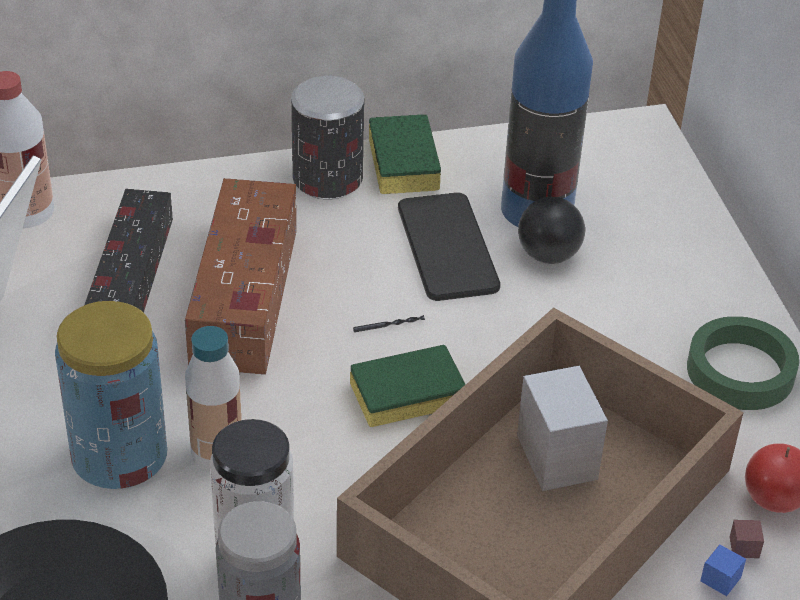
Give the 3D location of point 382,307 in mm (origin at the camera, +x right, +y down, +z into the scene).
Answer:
(-17, 7, 1629)

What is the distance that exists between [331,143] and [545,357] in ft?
1.09

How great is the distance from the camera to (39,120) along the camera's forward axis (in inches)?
64.70

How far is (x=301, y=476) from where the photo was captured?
146.7 centimetres

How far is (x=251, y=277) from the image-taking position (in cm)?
156.2

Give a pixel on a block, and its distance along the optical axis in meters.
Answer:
(561, 428), 1.409 meters

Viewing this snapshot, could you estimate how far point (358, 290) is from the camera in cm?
164.6

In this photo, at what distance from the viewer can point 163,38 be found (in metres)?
1.77

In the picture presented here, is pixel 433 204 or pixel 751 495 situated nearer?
pixel 751 495

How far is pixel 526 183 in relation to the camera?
168.2cm

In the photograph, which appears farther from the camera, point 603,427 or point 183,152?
point 183,152

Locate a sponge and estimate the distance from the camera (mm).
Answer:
[404,154], 1760 mm

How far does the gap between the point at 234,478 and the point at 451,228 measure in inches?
20.21

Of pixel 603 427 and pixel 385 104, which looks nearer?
pixel 603 427

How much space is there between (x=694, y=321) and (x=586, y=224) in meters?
0.17

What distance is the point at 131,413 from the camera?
1387mm

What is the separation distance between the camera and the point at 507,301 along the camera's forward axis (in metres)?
1.64

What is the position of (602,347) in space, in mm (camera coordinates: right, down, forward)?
(180, 42, 1494)

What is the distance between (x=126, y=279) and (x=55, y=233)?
144 millimetres
